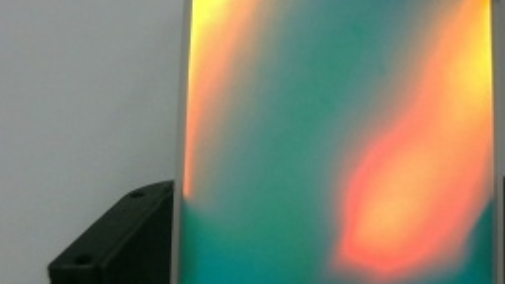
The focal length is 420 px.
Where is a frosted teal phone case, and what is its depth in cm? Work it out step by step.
Location: (334, 262)
Edges: (181, 169), (492, 169)
Apparent size = 492 − 181 = 311 px
Physical size ≈ 6.4 cm
Distance = focal length × physical size / apparent size = 420 × 6.4 / 311 = 8.6 cm
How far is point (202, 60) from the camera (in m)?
0.086
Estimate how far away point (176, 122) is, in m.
0.213
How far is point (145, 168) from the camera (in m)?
0.199
